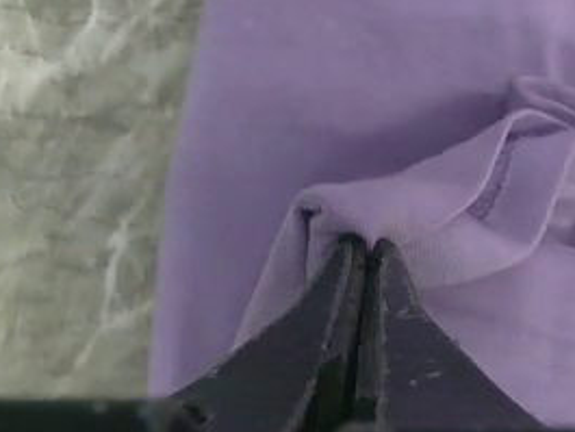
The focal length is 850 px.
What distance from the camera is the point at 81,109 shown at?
0.208 meters

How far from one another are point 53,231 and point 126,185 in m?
0.020

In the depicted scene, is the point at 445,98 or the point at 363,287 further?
the point at 445,98

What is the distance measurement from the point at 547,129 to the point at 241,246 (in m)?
0.089

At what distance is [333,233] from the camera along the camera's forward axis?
16.1 cm

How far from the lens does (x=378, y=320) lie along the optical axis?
10.5cm

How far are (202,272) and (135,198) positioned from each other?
0.084ft

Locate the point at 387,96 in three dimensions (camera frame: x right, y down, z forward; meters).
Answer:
(0.027, -0.032, 0.224)

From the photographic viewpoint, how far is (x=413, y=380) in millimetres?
86

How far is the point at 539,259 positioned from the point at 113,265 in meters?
0.105

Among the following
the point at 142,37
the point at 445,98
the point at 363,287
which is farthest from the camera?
the point at 445,98

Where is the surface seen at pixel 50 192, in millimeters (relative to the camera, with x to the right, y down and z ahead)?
(-55, -6, 212)

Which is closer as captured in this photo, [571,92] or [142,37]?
[142,37]

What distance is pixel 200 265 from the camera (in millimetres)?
225

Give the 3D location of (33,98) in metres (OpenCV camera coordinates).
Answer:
(-0.058, -0.027, 0.204)

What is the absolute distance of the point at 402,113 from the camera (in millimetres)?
226

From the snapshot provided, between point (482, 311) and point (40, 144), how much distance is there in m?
0.110

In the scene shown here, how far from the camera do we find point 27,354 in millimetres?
222

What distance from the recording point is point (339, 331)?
0.339 ft

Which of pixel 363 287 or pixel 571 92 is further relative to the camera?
pixel 571 92

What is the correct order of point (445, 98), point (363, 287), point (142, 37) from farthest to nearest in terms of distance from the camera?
point (445, 98) → point (142, 37) → point (363, 287)

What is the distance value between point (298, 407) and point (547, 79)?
0.178 meters

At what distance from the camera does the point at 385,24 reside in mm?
219
